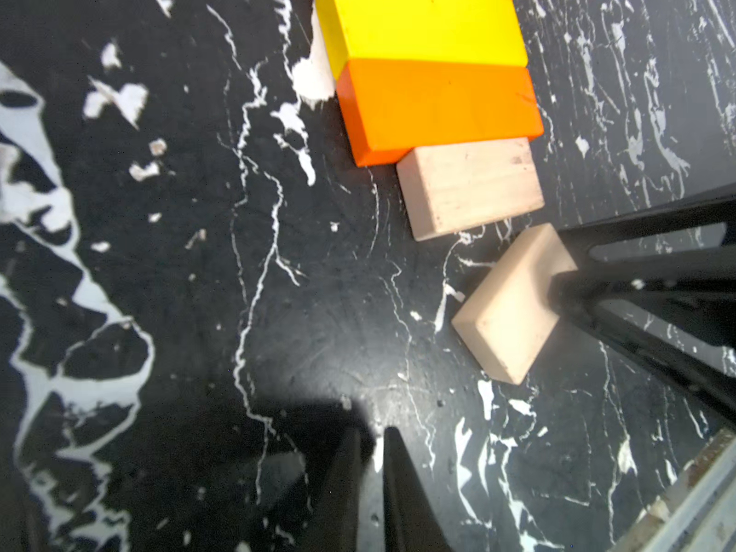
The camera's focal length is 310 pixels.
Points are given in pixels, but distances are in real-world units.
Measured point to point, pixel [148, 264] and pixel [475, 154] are 0.109 m apart.
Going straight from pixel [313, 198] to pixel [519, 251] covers 0.082 m.
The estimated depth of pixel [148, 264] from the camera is 0.083 m.
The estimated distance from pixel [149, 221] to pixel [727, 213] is 0.185 m.
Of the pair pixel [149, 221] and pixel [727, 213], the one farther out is pixel [727, 213].
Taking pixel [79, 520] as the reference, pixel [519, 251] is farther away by 0.048 m.
